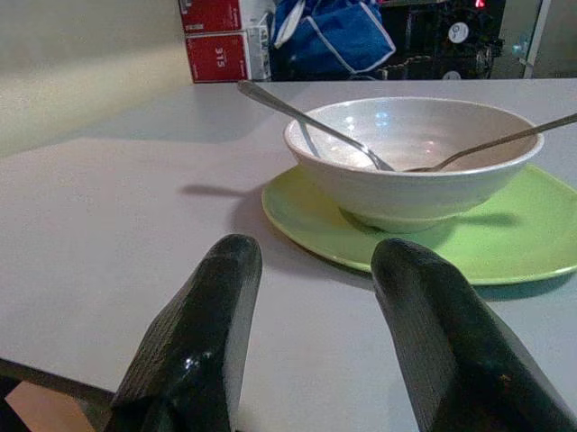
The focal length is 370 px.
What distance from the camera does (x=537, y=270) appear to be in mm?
201

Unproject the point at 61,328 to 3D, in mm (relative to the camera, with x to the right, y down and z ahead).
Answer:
(-127, 60, 205)

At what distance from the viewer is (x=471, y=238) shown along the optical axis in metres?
0.239

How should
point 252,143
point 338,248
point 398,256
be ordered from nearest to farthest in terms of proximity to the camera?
point 398,256 < point 338,248 < point 252,143

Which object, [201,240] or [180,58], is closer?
[201,240]

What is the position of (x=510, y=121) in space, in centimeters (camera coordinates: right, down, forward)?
(15.3, -6.9, 25.5)

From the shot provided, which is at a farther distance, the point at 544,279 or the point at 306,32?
the point at 306,32

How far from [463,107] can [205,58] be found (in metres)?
0.757

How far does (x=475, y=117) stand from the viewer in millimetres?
284

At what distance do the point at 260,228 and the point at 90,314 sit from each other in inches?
4.73

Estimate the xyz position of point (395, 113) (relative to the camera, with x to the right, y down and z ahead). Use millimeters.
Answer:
(92, -93, 321)

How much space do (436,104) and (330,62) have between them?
628 mm

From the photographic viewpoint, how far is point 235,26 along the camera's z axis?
84.0 cm

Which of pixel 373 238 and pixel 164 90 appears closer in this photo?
pixel 373 238

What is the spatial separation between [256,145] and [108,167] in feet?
0.567

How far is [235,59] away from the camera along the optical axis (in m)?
0.876

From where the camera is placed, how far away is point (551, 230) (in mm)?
233

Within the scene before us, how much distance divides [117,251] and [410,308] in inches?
9.43

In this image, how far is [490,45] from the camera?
970mm

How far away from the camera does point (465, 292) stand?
69mm

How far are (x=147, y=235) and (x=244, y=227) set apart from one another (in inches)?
2.95

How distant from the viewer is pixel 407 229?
9.32 inches

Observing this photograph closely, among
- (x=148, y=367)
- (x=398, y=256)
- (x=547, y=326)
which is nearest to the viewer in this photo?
(x=148, y=367)
